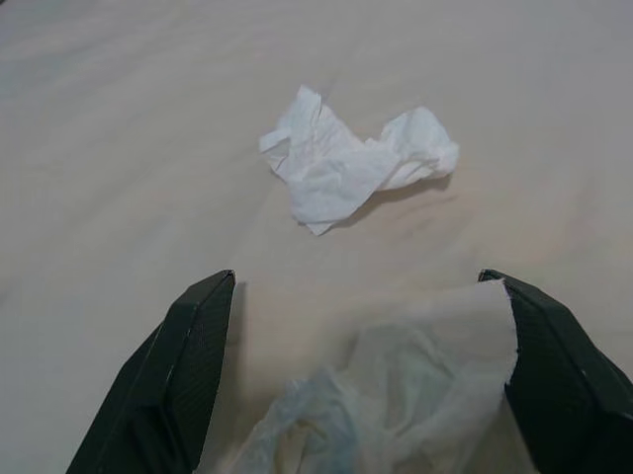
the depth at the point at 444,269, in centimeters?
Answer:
Estimated at 10.7 cm.
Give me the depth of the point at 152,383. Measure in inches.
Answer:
The point at 152,383 sits about 2.6 in away.
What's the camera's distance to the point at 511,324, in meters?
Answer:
About 0.082 m.
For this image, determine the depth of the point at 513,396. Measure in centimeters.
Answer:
7.9 cm from the camera.
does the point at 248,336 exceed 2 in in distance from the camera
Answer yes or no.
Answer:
Yes
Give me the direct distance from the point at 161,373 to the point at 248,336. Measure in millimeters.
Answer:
They're about 40 mm apart.
